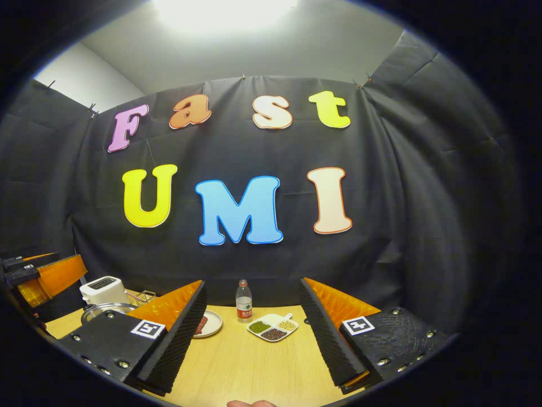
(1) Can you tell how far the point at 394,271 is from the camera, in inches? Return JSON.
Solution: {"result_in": 24.6}
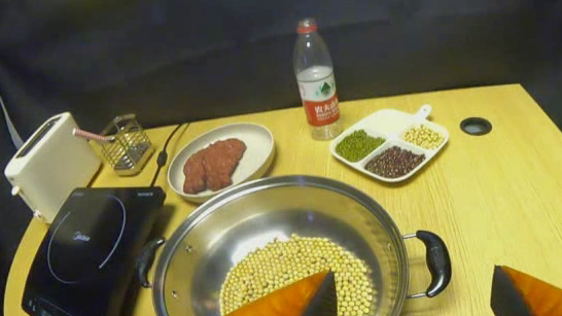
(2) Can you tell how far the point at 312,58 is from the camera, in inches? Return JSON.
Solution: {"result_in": 19.5}
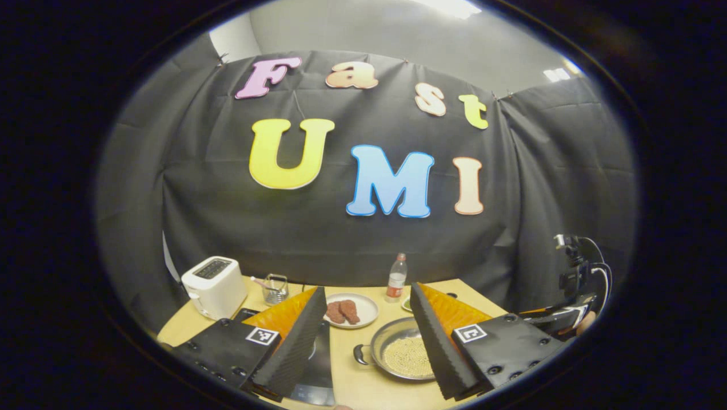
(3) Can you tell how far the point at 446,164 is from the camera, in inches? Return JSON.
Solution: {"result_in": 28.7}
